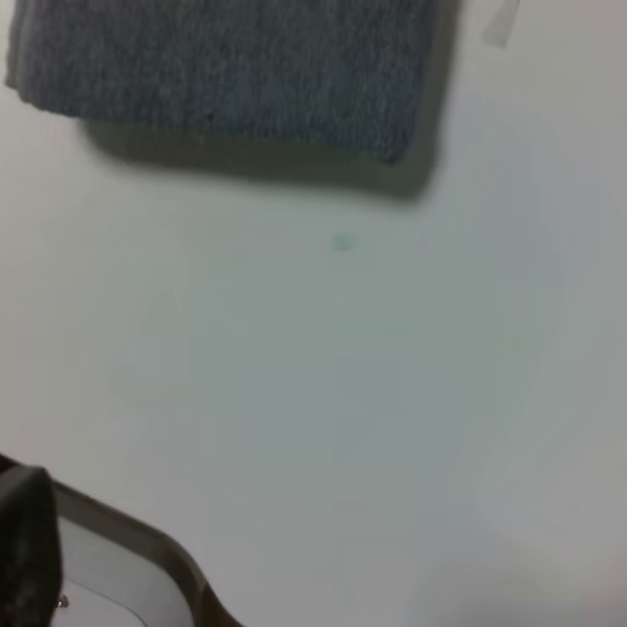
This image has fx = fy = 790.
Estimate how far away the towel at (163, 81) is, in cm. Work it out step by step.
Actual size ≈ 16.4 cm
Edge pixels: (7, 81), (423, 81)
Size in pixels = 423 − 7 = 416 px
Depth = focal length × actual size / size in pixels = 790 × 16.4 / 416 = 31.1 cm
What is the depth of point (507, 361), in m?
0.364
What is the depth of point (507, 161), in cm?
35.3
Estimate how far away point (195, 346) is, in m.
0.357
